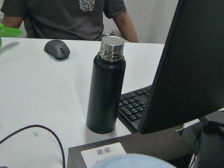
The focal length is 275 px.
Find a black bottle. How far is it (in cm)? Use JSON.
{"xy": [105, 87], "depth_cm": 57.7}
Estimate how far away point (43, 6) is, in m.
1.229
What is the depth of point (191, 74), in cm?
43.5
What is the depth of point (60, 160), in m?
0.559
